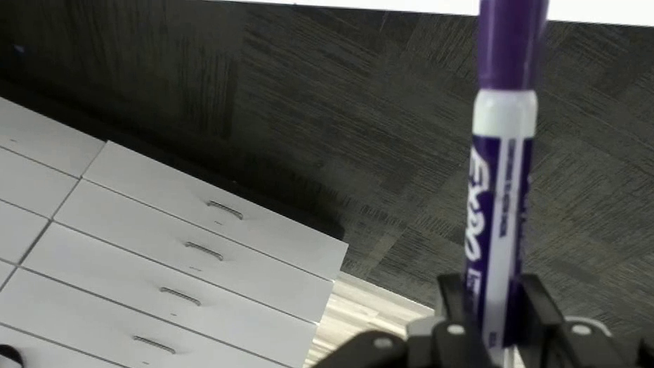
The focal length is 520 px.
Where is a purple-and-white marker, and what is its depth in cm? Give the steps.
Location: (510, 148)
Edge pixels: (469, 180), (527, 185)
Size in the image = sqrt((527 - 469)^2 + (185 - 180)^2) = 58 px
Physical size: about 1.6 cm
Depth = focal length * physical size / size in the image = 520 * 1.6 / 58 = 14.3 cm
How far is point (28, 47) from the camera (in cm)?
140.1
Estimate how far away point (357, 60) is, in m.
1.14
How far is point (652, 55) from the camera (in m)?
0.93
